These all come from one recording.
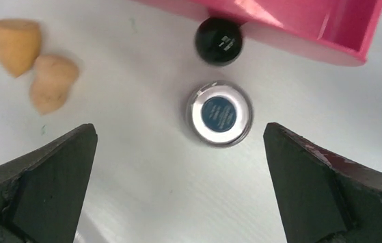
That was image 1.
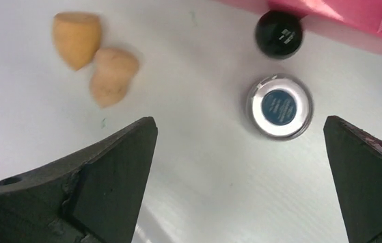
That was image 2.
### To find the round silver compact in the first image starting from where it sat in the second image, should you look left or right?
Left.

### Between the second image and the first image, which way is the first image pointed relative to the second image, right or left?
Right.

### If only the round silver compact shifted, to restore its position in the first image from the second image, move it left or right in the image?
Left.

